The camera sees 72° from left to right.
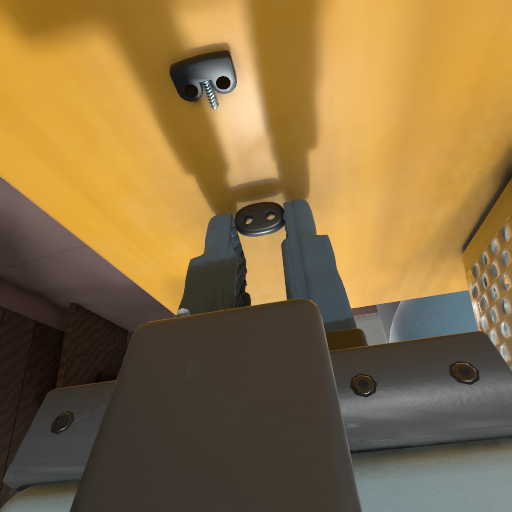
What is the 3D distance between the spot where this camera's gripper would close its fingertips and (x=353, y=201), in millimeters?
45

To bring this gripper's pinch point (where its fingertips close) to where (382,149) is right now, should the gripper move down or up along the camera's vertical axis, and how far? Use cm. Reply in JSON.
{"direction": "up", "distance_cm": 3.1}

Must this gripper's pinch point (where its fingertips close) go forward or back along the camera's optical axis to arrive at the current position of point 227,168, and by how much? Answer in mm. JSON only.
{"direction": "back", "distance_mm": 20}

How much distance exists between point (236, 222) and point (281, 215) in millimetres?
19

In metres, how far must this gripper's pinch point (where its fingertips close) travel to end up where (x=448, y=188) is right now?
0.09

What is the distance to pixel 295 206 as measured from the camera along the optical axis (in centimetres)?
14.2

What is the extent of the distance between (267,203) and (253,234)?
0.01m

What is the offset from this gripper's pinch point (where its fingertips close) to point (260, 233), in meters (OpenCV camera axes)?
(-0.001, 0.001, -0.009)

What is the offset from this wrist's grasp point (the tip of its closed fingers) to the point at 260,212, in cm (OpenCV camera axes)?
(-0.1, -0.8, -0.9)

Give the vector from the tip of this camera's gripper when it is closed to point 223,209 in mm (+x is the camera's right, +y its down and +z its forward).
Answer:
(-18, -11, 3)

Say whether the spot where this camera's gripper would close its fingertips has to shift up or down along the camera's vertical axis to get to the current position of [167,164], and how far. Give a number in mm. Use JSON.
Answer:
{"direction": "up", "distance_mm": 24}

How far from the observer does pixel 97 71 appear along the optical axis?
0.10 metres

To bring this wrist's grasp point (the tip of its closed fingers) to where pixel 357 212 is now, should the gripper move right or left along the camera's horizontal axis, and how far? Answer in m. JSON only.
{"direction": "right", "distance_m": 0.046}

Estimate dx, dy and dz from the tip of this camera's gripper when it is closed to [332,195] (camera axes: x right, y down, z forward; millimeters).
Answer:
(31, -17, 1)

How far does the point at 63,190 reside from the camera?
14.0 cm

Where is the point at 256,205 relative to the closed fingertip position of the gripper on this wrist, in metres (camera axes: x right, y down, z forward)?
(-0.003, -0.011, -0.008)

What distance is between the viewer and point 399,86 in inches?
4.44

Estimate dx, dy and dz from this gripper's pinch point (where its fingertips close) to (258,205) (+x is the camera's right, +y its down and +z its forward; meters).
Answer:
(-0.002, -0.011, -0.008)

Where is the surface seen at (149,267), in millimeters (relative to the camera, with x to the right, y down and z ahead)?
(-61, 7, 202)

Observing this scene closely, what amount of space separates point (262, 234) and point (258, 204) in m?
0.01
